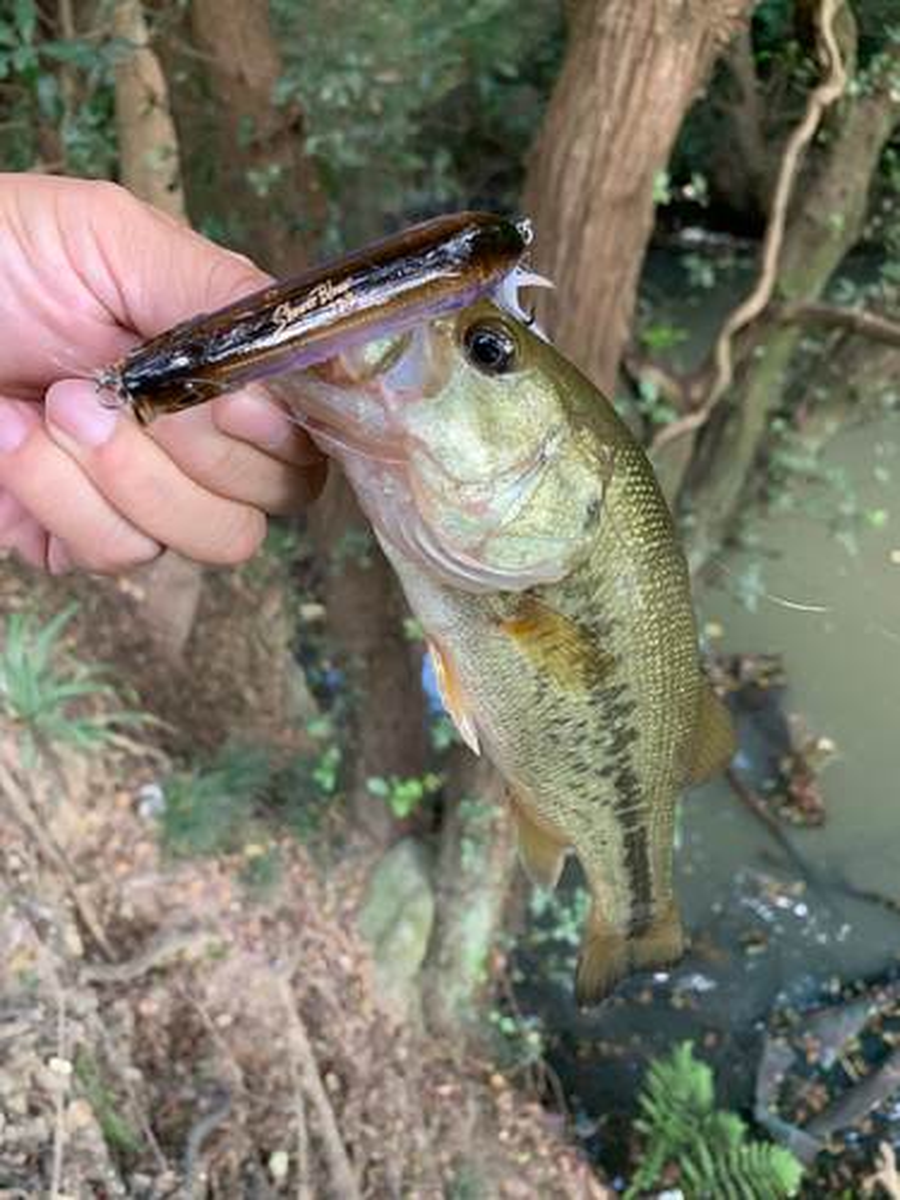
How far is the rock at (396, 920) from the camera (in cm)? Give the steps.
Opposite edges: (409, 838), (385, 985)
True size ≈ 9.2 cm
Size in pixels = √((409 − 385)² + (985 − 838)²) = 149 px
Focal length ≈ 950 px
Depth = focal length × true size / size in pixels = 950 × 9.2 / 149 = 58.7 cm
